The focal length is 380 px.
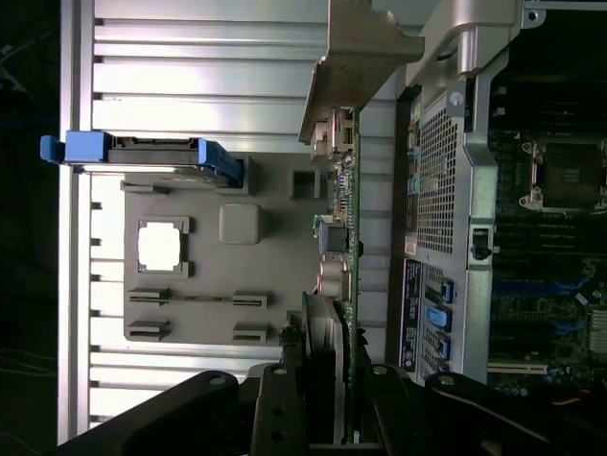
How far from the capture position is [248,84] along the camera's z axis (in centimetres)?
40.9

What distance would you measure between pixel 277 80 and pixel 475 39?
8.64 inches

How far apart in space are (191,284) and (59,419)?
224 mm

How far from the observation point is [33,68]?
1273 mm

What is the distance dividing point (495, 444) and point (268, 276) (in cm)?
32.9

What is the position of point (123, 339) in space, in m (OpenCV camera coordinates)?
(-0.203, 0.125, 0.419)

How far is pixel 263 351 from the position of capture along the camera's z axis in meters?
0.414

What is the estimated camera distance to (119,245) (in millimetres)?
416

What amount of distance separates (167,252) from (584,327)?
1.443 ft

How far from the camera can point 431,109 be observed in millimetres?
326

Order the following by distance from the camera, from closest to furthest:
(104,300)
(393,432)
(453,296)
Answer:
(393,432) < (453,296) < (104,300)

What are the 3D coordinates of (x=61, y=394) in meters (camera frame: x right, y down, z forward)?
(-0.276, 0.189, 0.422)

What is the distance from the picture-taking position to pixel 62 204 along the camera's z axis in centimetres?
41.4

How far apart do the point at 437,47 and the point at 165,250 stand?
30.8 centimetres

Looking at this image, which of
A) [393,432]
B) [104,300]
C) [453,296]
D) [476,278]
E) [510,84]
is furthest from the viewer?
[104,300]

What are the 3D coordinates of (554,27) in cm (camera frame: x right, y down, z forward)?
(17.4, -13.9, 26.2)

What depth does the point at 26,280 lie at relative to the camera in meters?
1.297

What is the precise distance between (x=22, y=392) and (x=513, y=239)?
162.9 centimetres

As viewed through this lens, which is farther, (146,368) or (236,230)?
(146,368)

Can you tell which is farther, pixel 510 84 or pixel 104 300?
pixel 104 300

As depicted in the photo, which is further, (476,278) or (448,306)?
(448,306)

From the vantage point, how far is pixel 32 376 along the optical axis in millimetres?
1306

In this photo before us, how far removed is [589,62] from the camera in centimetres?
33.8
